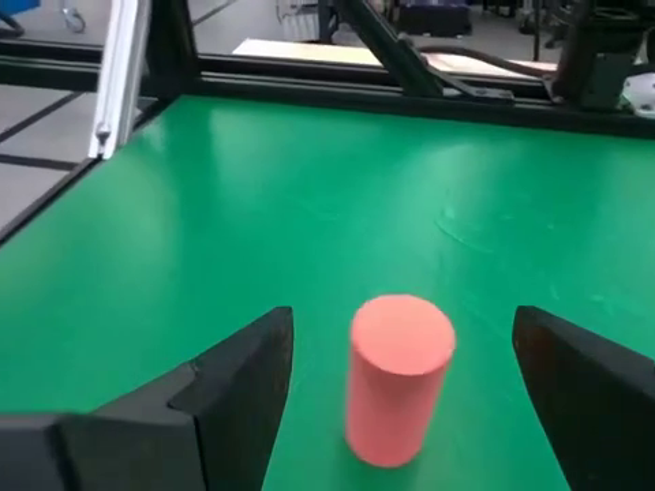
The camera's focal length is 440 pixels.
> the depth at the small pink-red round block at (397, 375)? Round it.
Approx. 4 inches.
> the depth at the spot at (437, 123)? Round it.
Approx. 14 inches.
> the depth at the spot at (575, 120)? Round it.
Approx. 13 inches.
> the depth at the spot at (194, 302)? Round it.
Approx. 8 inches.
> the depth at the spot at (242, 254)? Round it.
Approx. 9 inches.
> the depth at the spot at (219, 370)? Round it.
Approx. 3 inches.
